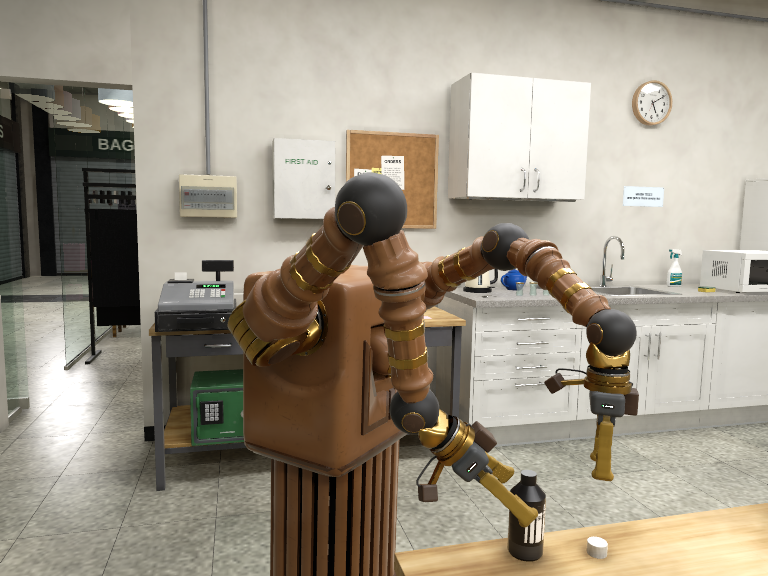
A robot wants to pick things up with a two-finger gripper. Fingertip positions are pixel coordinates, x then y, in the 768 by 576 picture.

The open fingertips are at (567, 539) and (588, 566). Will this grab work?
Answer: No

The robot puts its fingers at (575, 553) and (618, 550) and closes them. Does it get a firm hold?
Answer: Yes

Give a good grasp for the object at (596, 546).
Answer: [[580, 547], [614, 555]]

